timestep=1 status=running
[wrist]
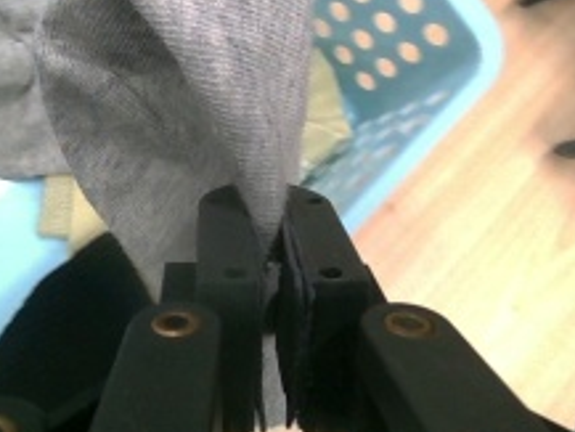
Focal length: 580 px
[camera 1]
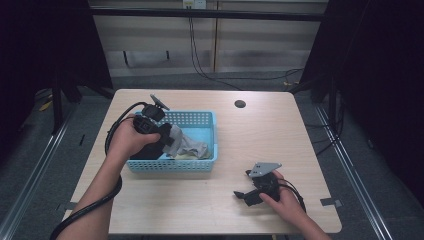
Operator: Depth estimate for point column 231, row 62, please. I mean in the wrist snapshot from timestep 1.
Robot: Approximately 3.5 inches.
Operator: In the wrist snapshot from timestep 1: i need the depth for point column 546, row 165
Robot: Around 12.6 inches.
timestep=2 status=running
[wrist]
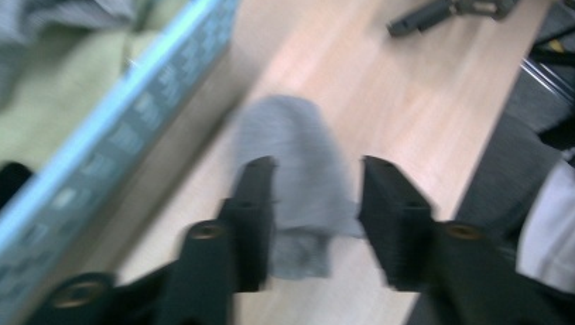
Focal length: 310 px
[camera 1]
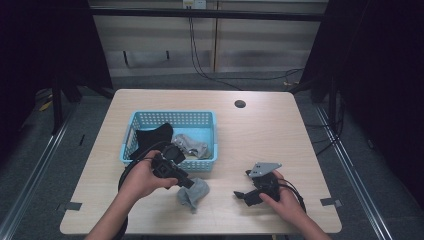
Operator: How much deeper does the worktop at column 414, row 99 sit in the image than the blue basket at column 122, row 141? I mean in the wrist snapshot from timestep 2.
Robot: That's about 3.8 inches.
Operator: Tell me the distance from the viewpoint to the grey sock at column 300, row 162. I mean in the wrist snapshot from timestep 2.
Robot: Around 7.0 inches.
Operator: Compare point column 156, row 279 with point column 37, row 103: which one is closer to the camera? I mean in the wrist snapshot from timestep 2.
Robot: Looks like point column 156, row 279.
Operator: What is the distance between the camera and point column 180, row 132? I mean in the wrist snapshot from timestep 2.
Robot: 6.9 inches, roughly.
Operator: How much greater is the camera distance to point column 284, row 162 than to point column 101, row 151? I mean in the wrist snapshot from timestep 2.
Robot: Point column 284, row 162 sits 2.6 inches further back.
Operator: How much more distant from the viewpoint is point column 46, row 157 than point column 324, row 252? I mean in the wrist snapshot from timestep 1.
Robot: The gap is 4.7 inches.
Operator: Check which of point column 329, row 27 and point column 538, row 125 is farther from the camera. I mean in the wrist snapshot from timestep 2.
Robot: Probably point column 538, row 125.
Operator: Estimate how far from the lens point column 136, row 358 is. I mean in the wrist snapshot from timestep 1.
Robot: 2.5 inches from the camera.
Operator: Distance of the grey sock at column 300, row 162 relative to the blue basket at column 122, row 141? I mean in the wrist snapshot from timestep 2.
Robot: ~3.6 inches
